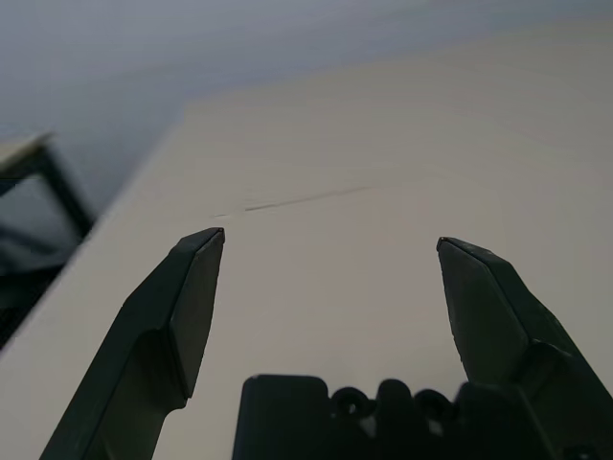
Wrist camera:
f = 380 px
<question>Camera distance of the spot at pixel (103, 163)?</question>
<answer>1268 mm.</answer>
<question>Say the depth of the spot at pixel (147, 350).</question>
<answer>76 mm.</answer>
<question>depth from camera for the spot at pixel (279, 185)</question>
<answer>460 mm.</answer>
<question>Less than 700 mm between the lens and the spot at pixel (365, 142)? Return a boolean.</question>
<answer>True</answer>
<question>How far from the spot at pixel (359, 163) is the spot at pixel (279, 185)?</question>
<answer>101 mm.</answer>
